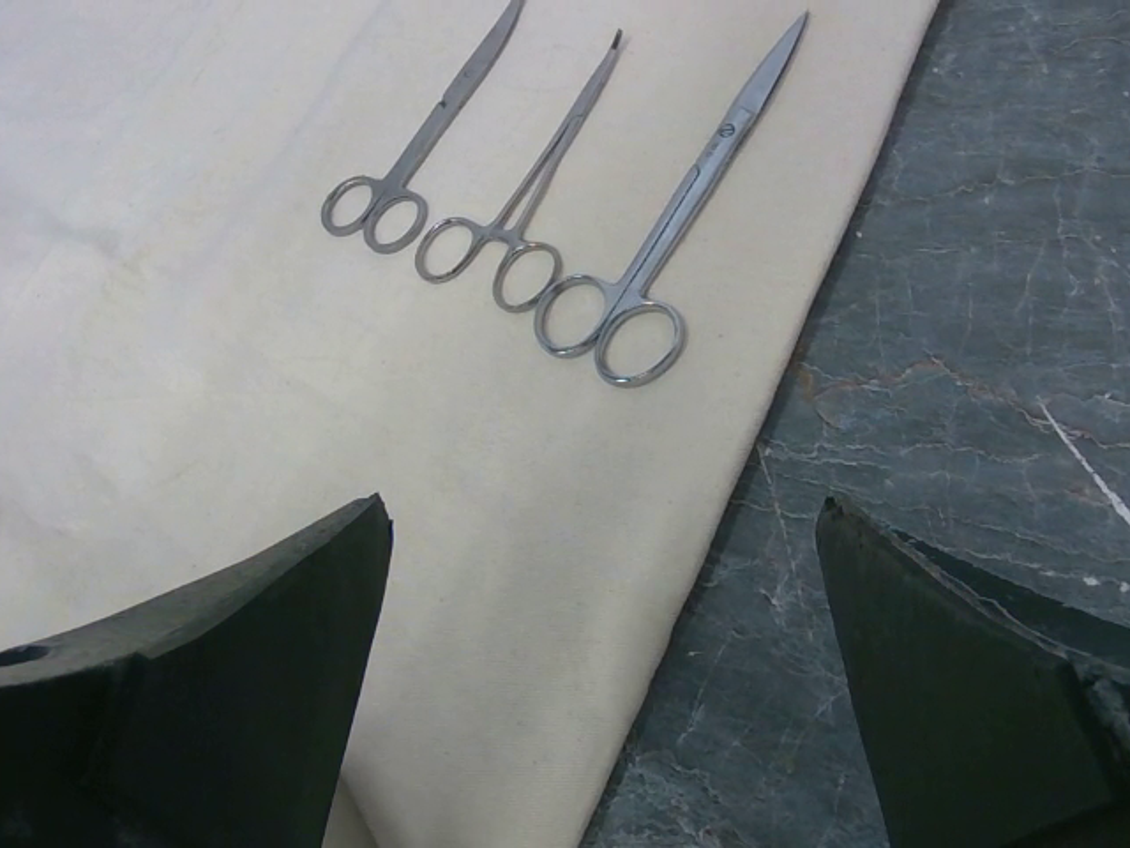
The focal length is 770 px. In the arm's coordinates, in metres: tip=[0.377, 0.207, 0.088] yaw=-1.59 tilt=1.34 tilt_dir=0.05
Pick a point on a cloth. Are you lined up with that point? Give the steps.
Cloth: pixel (168, 371)
Spot straight below the gripper: (676, 595)
Offset right in the image ~ -0.206 m
Offset up in the image ~ 0.102 m
Image right, in the arm's axes = (cos(yaw), sin(yaw)) = (cos(-1.59), sin(-1.59)) = (-0.019, -1.000)
Image up, in the arm's axes = (-sin(yaw), cos(yaw)) = (1.000, -0.019)
Move = offset right * image right + offset up * image up = -0.206 * (-0.019, -1.000) + 0.102 * (1.000, -0.019) = (0.106, 0.204) m
Target = tip + move = (0.377, 0.207) + (0.106, 0.204) = (0.483, 0.411) m
Length of the move = sqrt(0.106**2 + 0.204**2) = 0.230 m
Lined up (within 0.02 m)? 0.230 >= 0.02, so no
